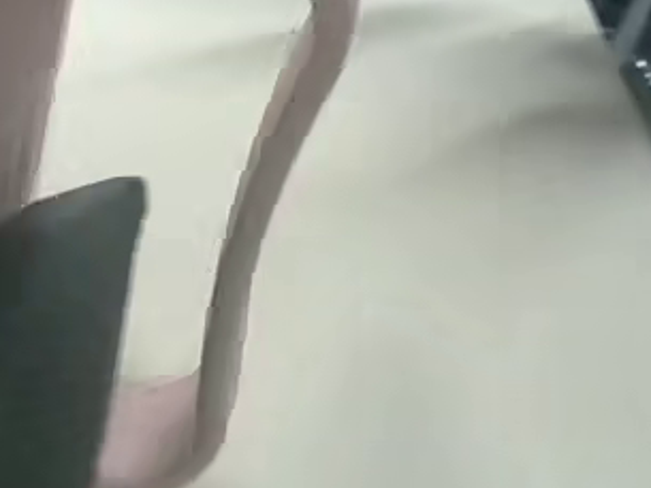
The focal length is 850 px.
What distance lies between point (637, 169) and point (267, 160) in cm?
22.1

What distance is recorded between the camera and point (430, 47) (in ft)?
1.01

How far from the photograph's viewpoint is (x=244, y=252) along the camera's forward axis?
90 mm

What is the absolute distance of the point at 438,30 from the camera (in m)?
0.32

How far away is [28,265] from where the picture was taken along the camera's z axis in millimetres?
77

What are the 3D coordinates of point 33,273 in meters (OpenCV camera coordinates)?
(-0.026, 0.003, 0.077)

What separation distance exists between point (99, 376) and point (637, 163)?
0.24 meters

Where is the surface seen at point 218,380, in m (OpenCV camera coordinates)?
(-0.012, 0.015, 0.099)

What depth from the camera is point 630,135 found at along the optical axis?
0.967ft

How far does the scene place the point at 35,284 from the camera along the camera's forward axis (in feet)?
0.25

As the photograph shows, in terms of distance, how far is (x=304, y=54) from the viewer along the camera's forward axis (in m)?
0.08

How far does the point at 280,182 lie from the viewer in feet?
0.28

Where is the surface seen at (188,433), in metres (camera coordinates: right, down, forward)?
(-0.017, 0.023, 0.110)

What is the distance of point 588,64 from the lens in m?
0.33

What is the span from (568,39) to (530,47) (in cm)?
2.7
